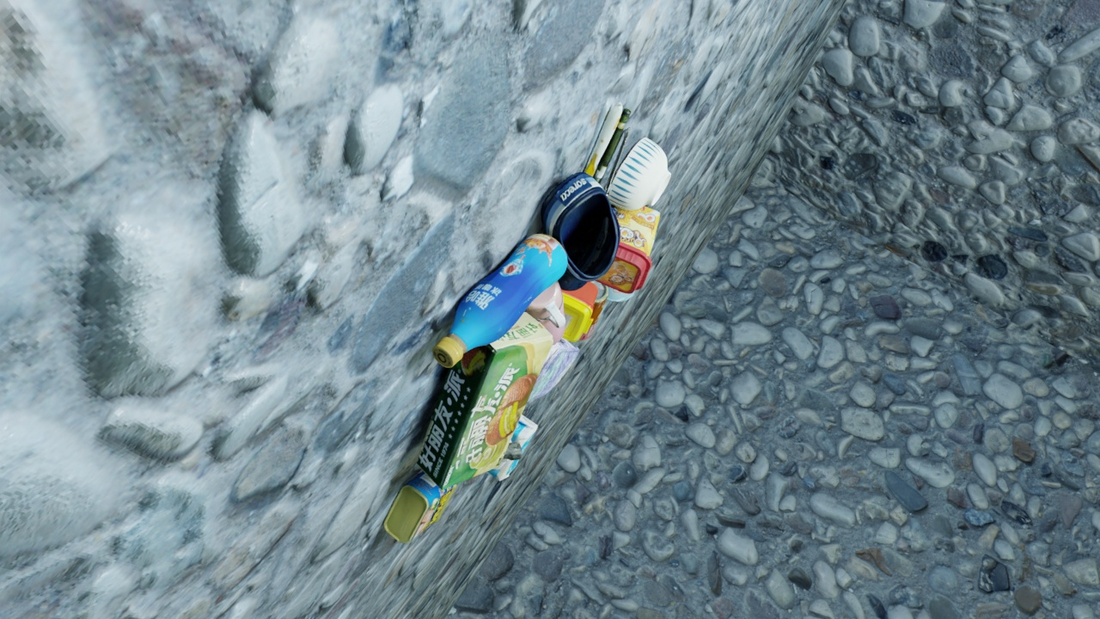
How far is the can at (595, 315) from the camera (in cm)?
150.9
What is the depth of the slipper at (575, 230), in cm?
103.9
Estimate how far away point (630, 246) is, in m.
1.26
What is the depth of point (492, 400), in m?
1.02
